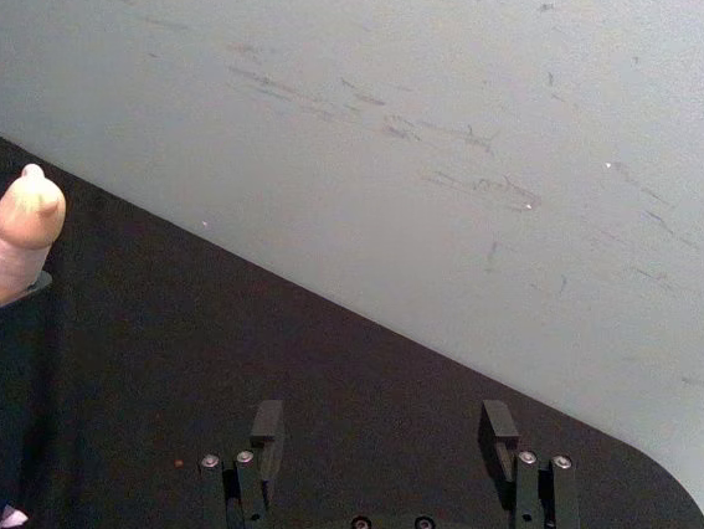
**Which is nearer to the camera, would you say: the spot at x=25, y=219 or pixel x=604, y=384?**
That's the spot at x=25, y=219.

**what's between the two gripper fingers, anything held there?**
Nothing is held between the fingers, there's just the black area behind them.

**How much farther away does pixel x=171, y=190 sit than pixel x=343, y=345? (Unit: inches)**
Depth difference is 2.8 inches.

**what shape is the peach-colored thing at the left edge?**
Rounded, with a small nub on top

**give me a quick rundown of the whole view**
A scuffed grey surface fills the upper right, with a black area below it along a diagonal edge. Two dark gripper fingers stick up from the bottom, open. Something skin-toned is partly in view on the left, and a bit of something pale pink shows in the bottom-left corner.

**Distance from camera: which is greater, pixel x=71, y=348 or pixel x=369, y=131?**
Pixel x=369, y=131 is the more distant one.

